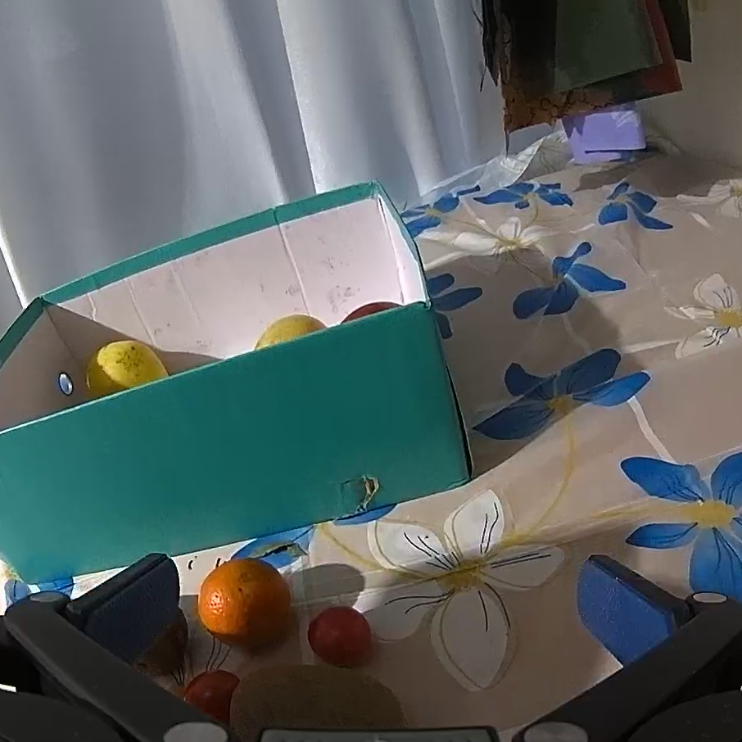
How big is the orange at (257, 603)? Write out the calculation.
Actual size: about 4.1 cm
Edge pixels: (197, 603), (291, 603)
Size in pixels = 291 - 197 = 94 px
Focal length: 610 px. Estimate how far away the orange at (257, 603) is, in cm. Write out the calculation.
Distance = focal length * actual size / size in pixels = 610 * 4.1 / 94 = 26.6 cm
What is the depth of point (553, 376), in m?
0.365
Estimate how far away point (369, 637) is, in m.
0.246
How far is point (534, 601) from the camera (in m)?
0.251
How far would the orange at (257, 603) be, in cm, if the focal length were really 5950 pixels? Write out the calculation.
Distance = focal length * actual size / size in pixels = 5950 * 4.1 / 94 = 259.5 cm
